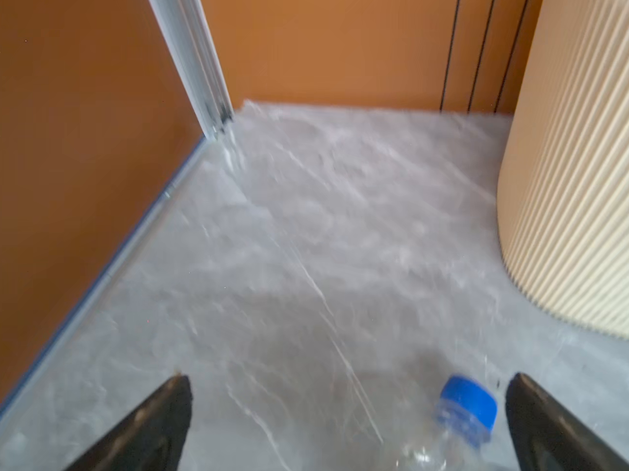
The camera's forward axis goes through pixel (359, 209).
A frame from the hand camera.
(1) From the gripper's fingertips, what is the position of the blue-capped bottle, in cm? Axes: x forward, y left, z up.
Solution: (10.4, -4.8, -9.7)
